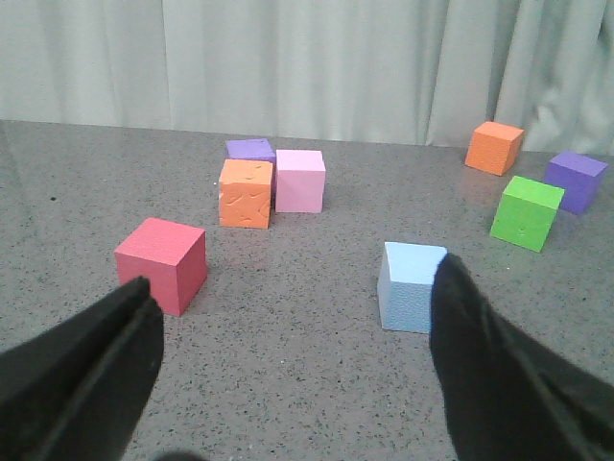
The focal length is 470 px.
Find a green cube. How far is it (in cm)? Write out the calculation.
Position in the image: (530, 202)
Endpoints: (515, 243), (537, 182)
Size in pixels = sqrt((537 - 515)^2 + (243 - 182)^2) = 65 px
True size: about 8.0 cm
Depth = focal length * true size / size in pixels = 470 * 8.0 / 65 = 57.8 cm
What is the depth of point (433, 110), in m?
0.791
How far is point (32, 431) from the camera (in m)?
0.065
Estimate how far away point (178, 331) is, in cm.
42.4
